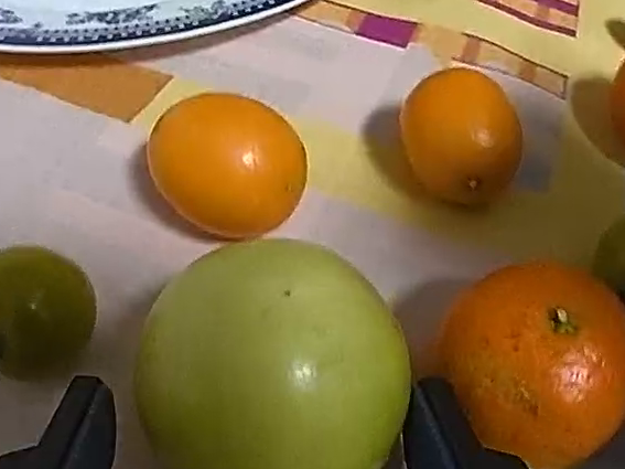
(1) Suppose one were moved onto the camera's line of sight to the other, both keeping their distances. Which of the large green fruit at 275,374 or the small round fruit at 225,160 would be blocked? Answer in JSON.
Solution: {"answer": "the small round fruit"}
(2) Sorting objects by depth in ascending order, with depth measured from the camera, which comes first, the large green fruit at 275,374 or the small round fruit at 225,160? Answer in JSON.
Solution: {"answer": "the large green fruit"}
